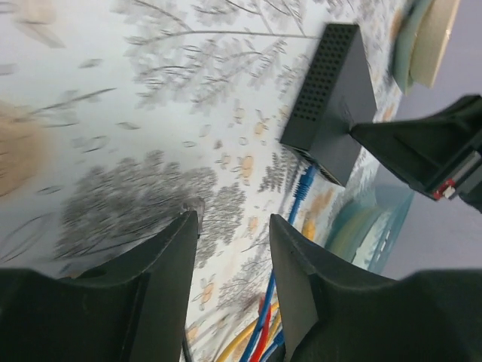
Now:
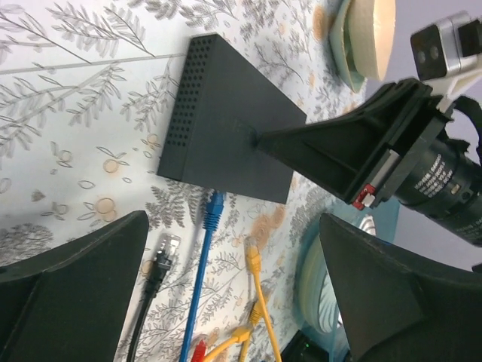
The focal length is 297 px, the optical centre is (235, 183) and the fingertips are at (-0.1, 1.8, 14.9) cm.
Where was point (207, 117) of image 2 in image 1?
[334, 98]
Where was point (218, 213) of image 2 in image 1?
[309, 184]
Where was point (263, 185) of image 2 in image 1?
[341, 167]
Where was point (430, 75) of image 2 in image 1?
out of view
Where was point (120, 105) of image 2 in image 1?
[276, 75]
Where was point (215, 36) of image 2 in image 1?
[355, 27]
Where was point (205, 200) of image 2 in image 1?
[296, 172]
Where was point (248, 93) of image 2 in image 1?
[357, 81]
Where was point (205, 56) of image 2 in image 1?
[343, 43]
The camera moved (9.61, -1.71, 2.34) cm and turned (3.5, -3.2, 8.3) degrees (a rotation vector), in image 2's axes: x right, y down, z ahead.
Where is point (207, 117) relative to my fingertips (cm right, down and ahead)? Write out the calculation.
In image 1: (334, 98)
Lens distortion: small
Without the rotation = (334, 98) rotated by (-3.5, 3.2, -8.3) degrees = (339, 101)
Disparity in x = 339 − 207 = 132 px
Pixels from centre = 339 − 235 = 104 px
Depth = (focal length × move right − pixels from centre × move ahead) ÷ disparity = (297 × 9.61 − 104 × 2.34) ÷ 132 = (2854.17 − 243.36) ÷ 132 = 2610.81 ÷ 132 = 19.8 cm
Right of the camera = (x − centre x) × depth ÷ focal length = (207 − 235) × 19.8 ÷ 297 = -1.9 cm
Down from the camera = (y − centre y) × depth ÷ focal length = (117 − 183) × 19.8 ÷ 297 = -4.4 cm
From the fingertips = (right, down, depth) − fingertips = (-1.9, -4.4, 19.8) − (-0.1, 1.8, 14.9) = (-1.8, -6.2, 4.9) cm
Between the fingers? no
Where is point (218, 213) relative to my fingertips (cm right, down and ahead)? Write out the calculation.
In image 1: (309, 184)
Lens distortion: small
Without the rotation = (309, 184) rotated by (-3.5, 3.2, -8.3) degrees = (328, 190)
Disparity in x = 328 − 218 = 110 px
Pixels from centre = 328 − 235 = 93 px
Depth = (focal length × move right − pixels from centre × move ahead) ÷ disparity = (297 × 9.61 − 93 × 2.34) ÷ 110 = (2854.17 − 217.62) ÷ 110 = 2636.55 ÷ 110 = 24.0 cm
Right of the camera = (x − centre x) × depth ÷ focal length = (218 − 235) × 24.0 ÷ 297 = -1.4 cm
Down from the camera = (y − centre y) × depth ÷ focal length = (213 − 183) × 24.0 ÷ 297 = 2.4 cm
From the fingertips = (right, down, depth) − fingertips = (-1.4, 2.4, 24.0) − (-0.1, 1.8, 14.9) = (-1.3, 0.6, 9.1) cm
Between the fingers? no
